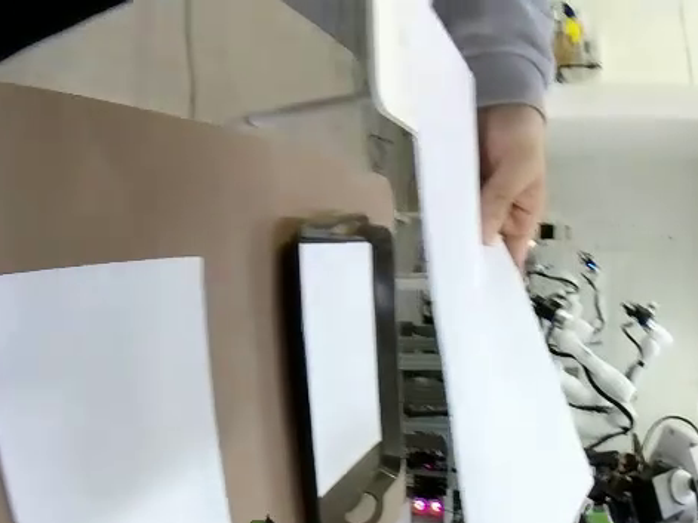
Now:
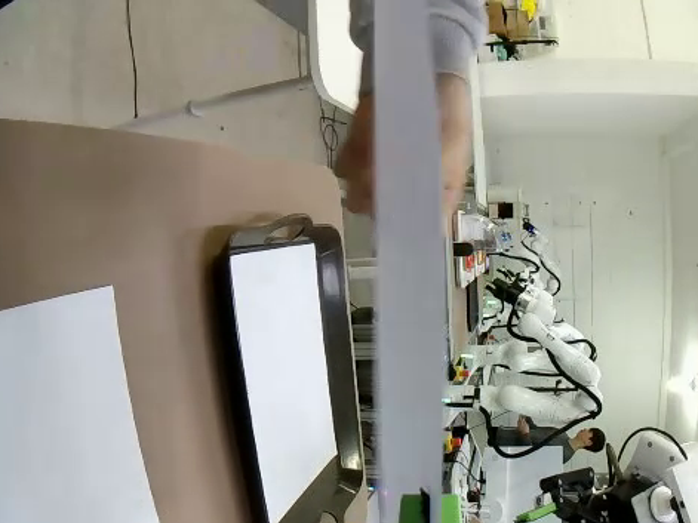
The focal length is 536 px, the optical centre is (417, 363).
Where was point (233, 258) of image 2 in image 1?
[301, 246]
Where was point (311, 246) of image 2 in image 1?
[367, 245]
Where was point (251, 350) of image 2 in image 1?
[310, 331]
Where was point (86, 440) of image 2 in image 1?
[167, 388]
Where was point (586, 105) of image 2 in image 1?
[627, 130]
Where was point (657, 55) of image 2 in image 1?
[697, 80]
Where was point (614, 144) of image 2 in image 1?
[654, 168]
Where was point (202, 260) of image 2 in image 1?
[273, 245]
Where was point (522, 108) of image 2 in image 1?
[565, 131]
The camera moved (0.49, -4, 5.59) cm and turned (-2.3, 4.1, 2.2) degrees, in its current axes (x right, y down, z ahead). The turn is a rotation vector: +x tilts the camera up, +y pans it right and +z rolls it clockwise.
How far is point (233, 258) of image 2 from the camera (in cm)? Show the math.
In image 1: (301, 246)
Lens distortion: too large to triangulate
Depth by eye ≈ 48.4 cm
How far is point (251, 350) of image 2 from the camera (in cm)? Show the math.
In image 1: (310, 331)
Lens distortion: small
With the camera's turn undone = (310, 331) rotated by (2.3, -4.1, -2.2) degrees = (267, 314)
Shift in y = 314 − 350 = -36 px
Pixels from centre = 314 − 363 = -49 px
Depth = (focal length × move down − pixels from centre × move ahead) ÷ shift = (536 × (-4) − (-49) × 5.59) ÷ (-36) = (-2144 − (-273.91)) ÷ (-36) = -1870.09 ÷ (-36) = 51.9 cm
